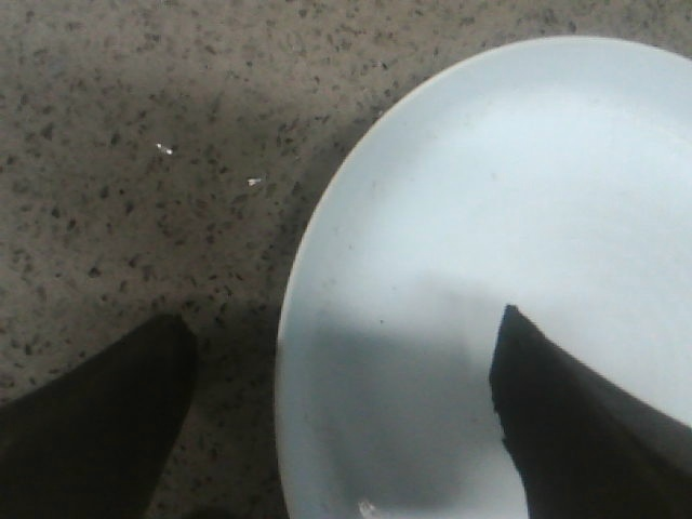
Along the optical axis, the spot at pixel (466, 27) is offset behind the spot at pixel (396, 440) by 0.033 metres.
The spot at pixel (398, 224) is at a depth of 0.145 metres.
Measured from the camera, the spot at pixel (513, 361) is 0.104 metres away.
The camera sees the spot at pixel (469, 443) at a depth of 0.147 metres.
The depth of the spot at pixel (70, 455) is 0.074 metres.
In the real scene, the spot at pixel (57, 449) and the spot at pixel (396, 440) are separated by 0.089 metres, point to point.
